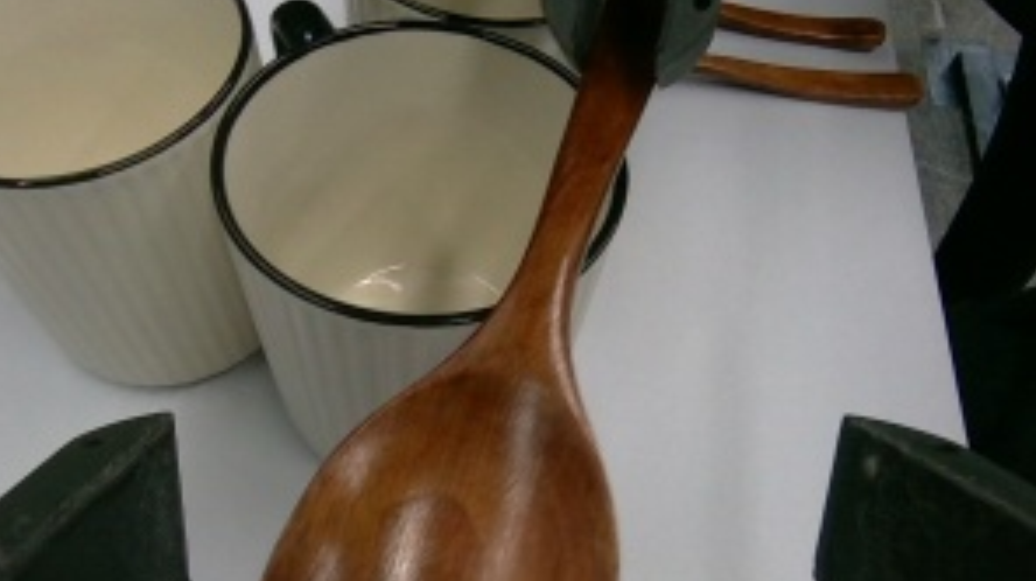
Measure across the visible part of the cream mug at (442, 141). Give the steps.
True span ≈ 9.0 cm
Edge pixels: (248, 299), (547, 56)
Apparent span = √((547 − 248)² + (299 − 56)²) = 385 px
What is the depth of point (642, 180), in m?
0.291
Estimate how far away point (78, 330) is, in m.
0.210
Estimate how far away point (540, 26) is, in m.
0.185
